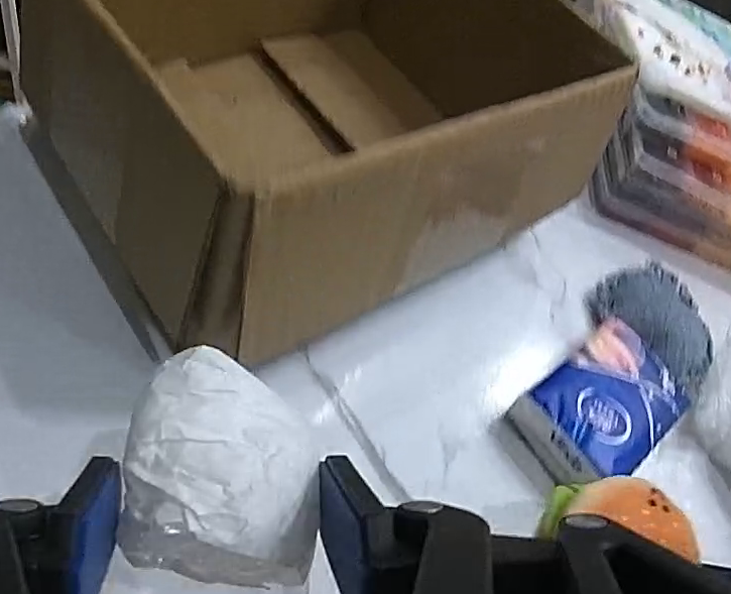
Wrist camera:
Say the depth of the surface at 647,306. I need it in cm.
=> 33.1 cm or so.
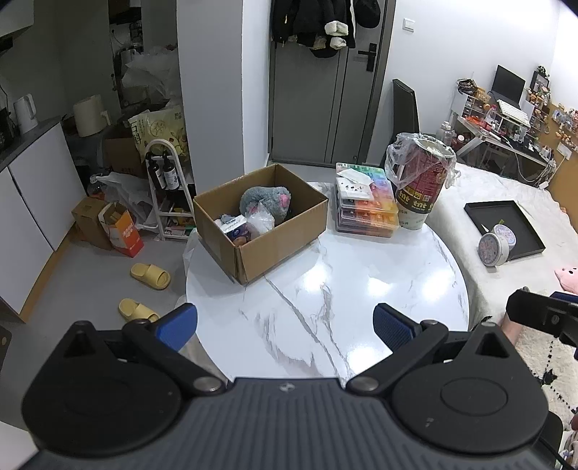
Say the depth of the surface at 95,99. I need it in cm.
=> 124.9 cm or so.
